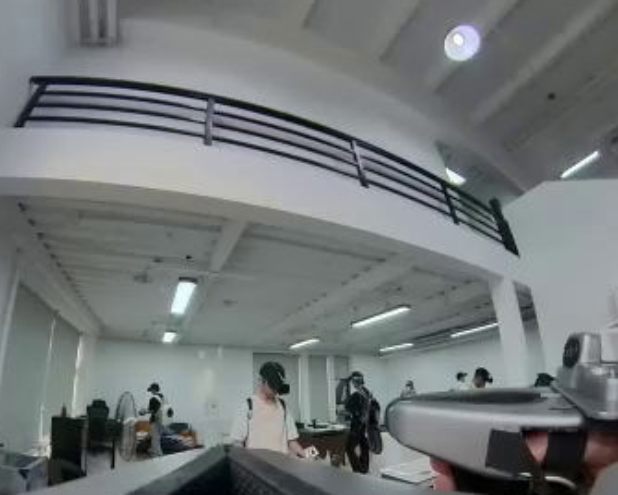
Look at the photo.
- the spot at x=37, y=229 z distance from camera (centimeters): 187
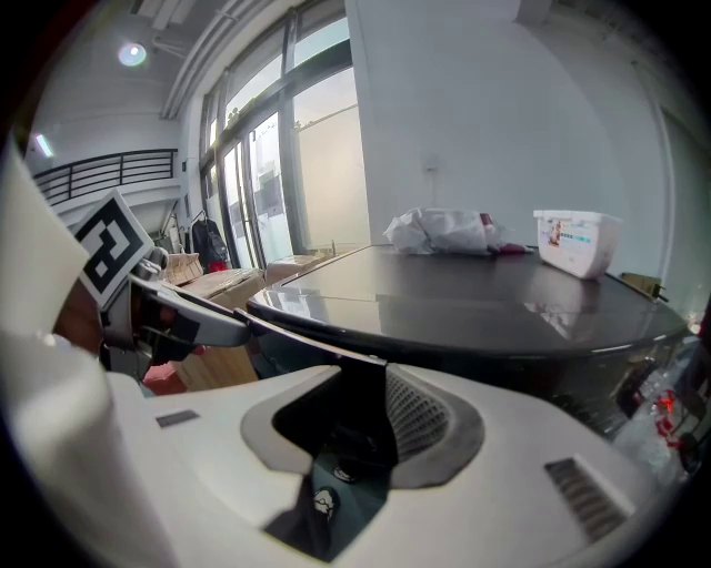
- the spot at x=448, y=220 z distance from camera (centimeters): 32
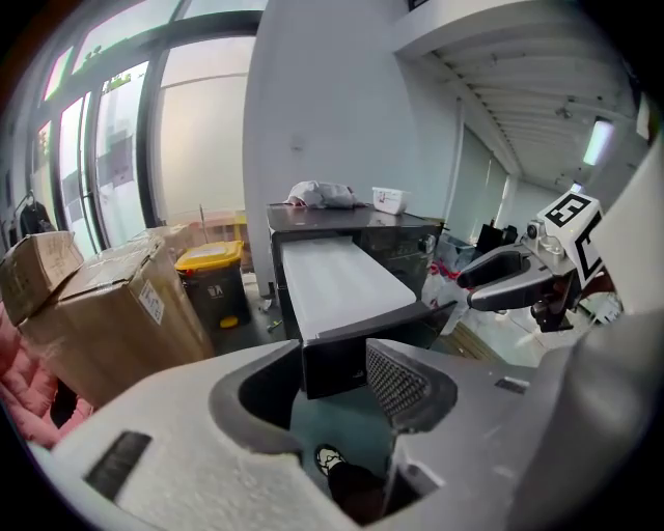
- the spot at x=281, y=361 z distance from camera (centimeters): 8
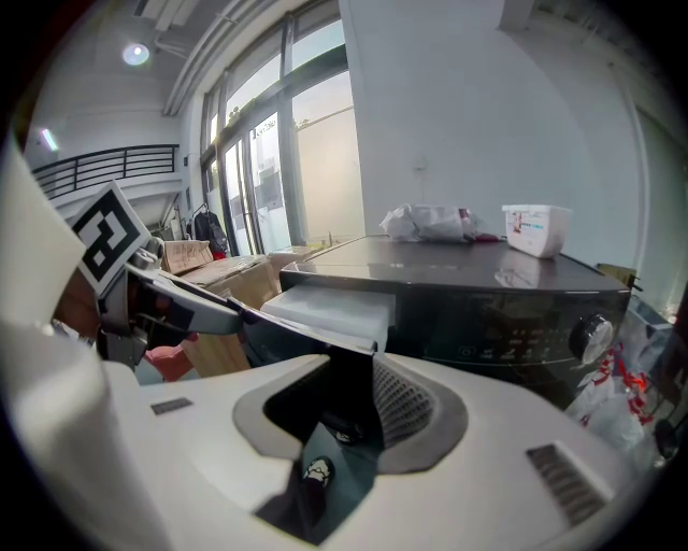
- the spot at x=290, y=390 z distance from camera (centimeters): 6
